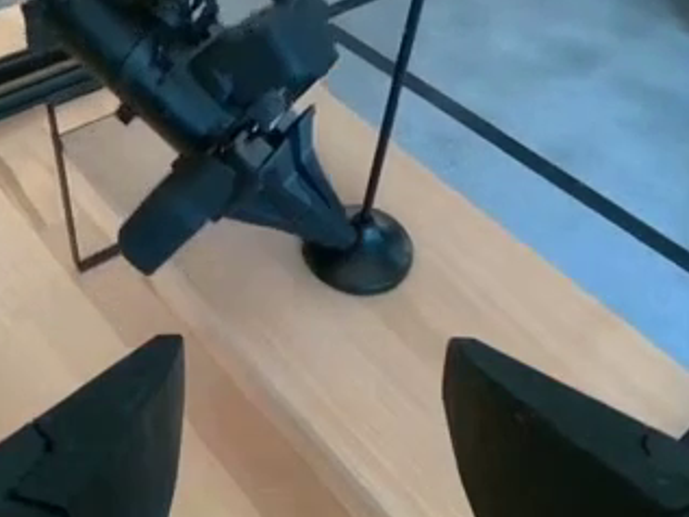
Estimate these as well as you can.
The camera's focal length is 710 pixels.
Query: What's the z-distance of the surface at (x=340, y=227) from the camera (mm)? No need to be exact.
Result: 409 millimetres
Query: Is the surface at (x=122, y=59) less than 230 millimetres away from where the picture was taken? True or false?
Result: false
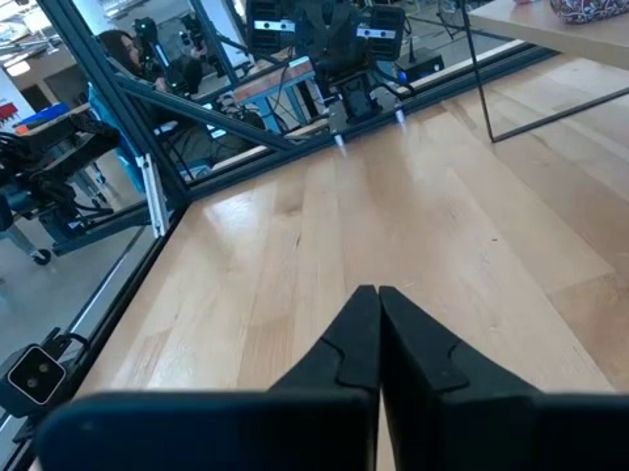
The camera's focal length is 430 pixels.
Query: What's the z-distance of the surface at (x=414, y=241) from the camera (mm)? No need to be exact.
Result: 392 millimetres
Query: Is the surface at (x=267, y=279) less than 640 millimetres away from where the picture was taken? True or false?
Result: true
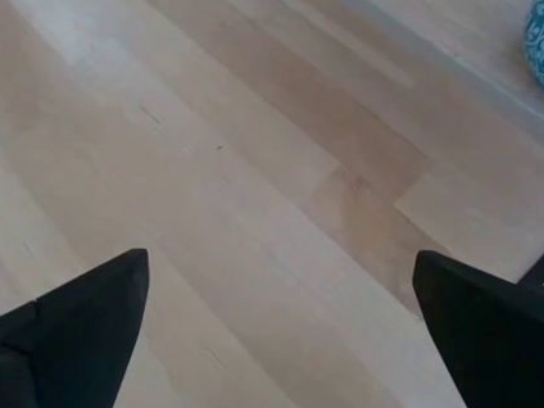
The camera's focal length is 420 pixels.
Query: What's the z-distance of the surface at (x=489, y=293) from the camera (mm)? No need to be exact.
Result: 83 millimetres
Query: Is the surface at (x=430, y=273) less than 50 millimetres away from where the picture was taken? True or false?
Result: false
